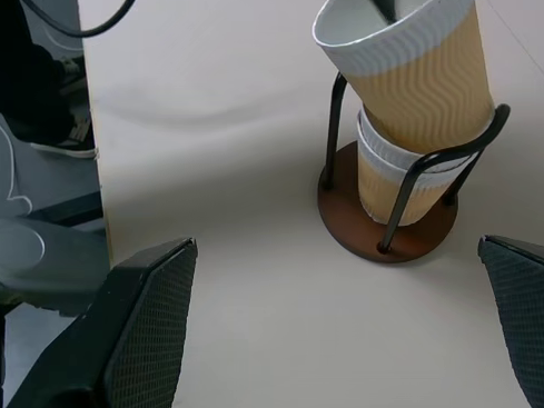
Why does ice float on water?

Ice floats because it is less dense than liquid water.

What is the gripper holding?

The gripper isn't holding anything.

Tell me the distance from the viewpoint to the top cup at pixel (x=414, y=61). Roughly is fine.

About 18 cm.

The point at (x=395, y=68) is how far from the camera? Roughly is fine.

About 19 cm.

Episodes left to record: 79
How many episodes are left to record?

79 episodes

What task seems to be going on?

stacking or unstacking paper cups

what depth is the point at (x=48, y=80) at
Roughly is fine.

About 104 cm.

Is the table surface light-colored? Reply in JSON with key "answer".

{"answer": "yes"}

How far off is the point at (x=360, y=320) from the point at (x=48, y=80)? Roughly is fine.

About 101 cm.

